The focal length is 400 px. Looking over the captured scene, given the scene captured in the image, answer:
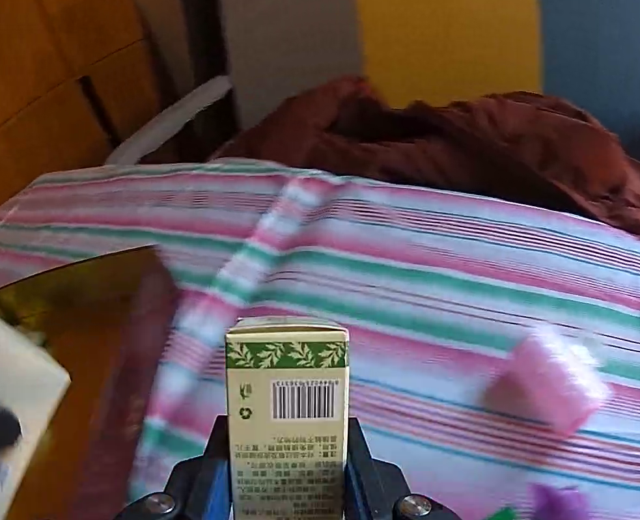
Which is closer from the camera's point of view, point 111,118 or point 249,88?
point 249,88

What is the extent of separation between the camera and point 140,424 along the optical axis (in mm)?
232

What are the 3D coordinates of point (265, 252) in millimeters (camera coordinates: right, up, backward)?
(-49, 7, -361)

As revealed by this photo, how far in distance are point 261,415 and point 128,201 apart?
1.646 ft

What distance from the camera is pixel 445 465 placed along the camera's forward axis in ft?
0.637

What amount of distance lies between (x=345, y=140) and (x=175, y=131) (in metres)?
0.505

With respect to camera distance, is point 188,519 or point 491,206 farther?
point 491,206

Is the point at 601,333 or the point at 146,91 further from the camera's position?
the point at 146,91

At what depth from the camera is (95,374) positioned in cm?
28.7

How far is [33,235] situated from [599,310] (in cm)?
74.6

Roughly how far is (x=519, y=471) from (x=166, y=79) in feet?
5.228

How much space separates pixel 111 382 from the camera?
0.686 feet

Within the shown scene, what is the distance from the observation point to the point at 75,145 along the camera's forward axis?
3.507 ft

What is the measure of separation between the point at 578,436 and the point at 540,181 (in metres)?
0.275

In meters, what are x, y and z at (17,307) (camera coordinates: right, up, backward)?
(-0.341, -0.041, -0.358)

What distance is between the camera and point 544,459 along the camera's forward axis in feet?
0.603

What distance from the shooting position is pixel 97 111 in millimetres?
1122

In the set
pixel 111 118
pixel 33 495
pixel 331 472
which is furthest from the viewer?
pixel 111 118

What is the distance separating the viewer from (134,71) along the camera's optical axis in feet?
3.989

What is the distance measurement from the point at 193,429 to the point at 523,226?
0.312m

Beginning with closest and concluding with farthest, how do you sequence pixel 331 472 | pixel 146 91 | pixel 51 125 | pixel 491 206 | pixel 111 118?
pixel 331 472 → pixel 491 206 → pixel 51 125 → pixel 111 118 → pixel 146 91

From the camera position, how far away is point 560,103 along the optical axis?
1.429ft

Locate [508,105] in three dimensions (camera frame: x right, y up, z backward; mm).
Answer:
(235, 199, -435)
